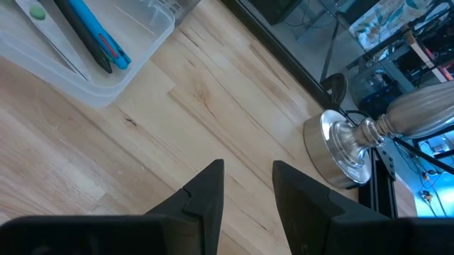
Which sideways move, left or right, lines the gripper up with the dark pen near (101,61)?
Left.
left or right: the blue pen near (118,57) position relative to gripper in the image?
Left.
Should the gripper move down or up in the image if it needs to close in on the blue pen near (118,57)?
Up.
